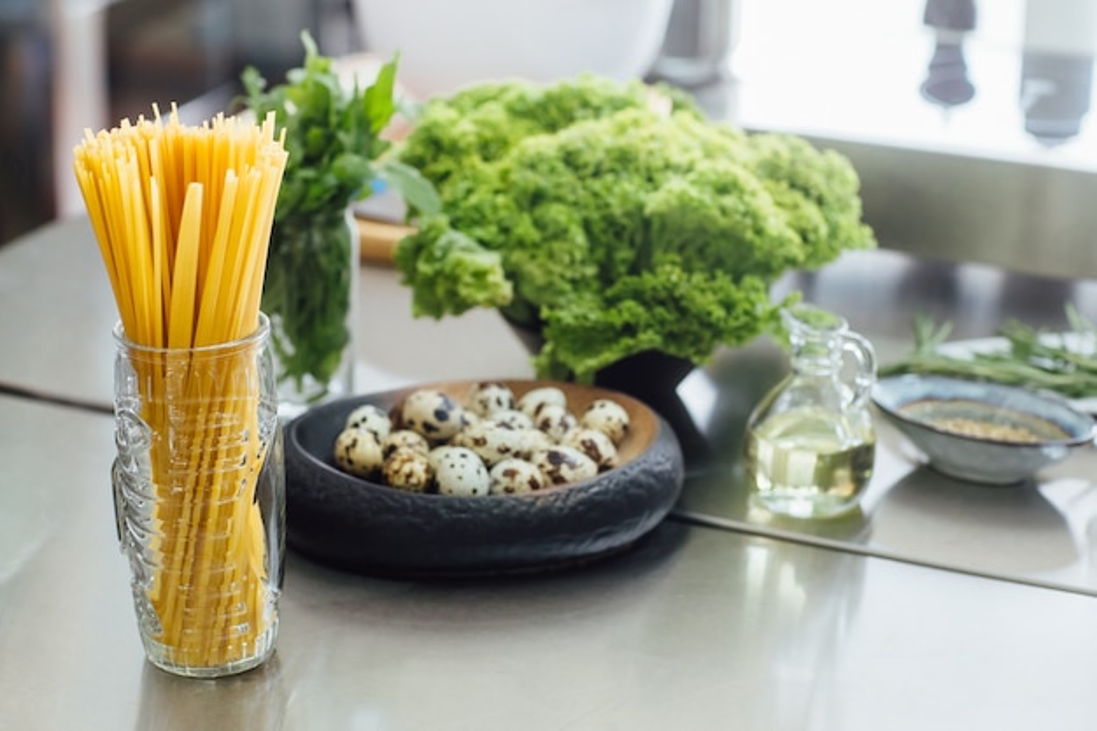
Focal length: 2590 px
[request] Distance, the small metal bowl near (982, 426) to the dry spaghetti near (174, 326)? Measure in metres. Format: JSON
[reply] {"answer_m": 0.52}
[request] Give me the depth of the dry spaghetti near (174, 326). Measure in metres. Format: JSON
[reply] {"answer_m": 1.18}
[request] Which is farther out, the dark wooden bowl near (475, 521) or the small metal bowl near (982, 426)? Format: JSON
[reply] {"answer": "small metal bowl"}
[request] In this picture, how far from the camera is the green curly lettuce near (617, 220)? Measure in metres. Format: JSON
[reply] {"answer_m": 1.45}
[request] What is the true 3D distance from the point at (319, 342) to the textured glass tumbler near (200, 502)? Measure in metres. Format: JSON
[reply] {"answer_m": 0.30}
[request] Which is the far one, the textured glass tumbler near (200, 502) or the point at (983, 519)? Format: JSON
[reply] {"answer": "point at (983, 519)"}
